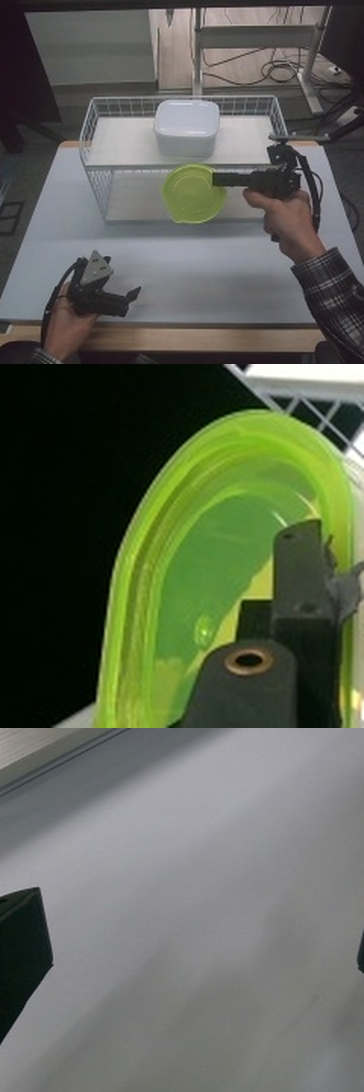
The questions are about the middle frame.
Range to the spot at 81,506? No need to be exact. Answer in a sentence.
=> From where the picture was taken, the spot at 81,506 is about 117 cm away.
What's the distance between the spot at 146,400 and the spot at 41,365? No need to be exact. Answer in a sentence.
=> A straight line from the spot at 146,400 to the spot at 41,365 would be 19 cm long.
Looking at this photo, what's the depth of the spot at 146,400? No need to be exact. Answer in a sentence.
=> The distance between the lens and the spot at 146,400 is 113 cm.
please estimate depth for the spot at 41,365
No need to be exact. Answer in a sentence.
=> The spot at 41,365 appears at a camera distance of 107 cm.
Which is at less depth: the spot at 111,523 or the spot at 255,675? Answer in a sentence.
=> Of the spot at 111,523 and the spot at 255,675, the lower depth value goes to the spot at 255,675.
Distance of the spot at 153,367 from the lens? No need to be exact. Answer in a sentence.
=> The range from the camera to the spot at 153,367 is 112 cm.
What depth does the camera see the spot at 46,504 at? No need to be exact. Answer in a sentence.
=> Relative to the camera, the spot at 46,504 sits at a depth of 115 cm.
